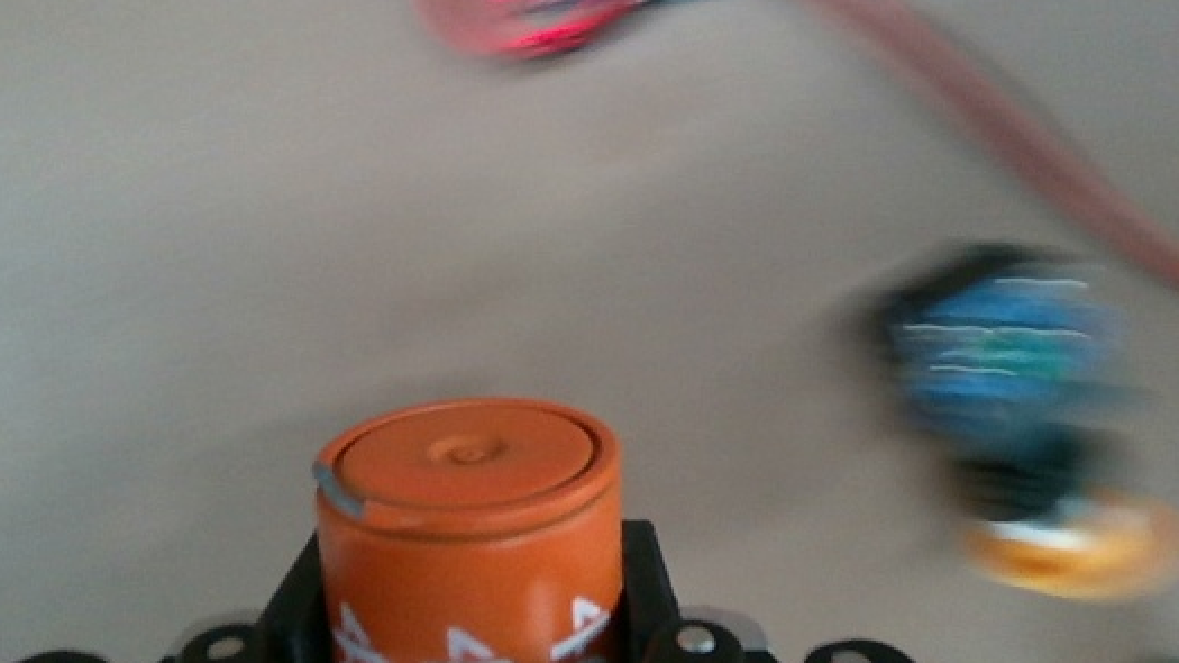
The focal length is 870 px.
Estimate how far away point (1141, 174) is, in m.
0.216
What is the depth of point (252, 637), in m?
0.117
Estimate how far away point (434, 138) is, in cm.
19.2
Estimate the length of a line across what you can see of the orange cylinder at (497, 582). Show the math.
Actual size ≈ 4.1 cm
Opposite edges: (327, 586), (621, 580)
Size in pixels = sqrt((621 - 327)^2 + (586 - 580)^2) = 294 px
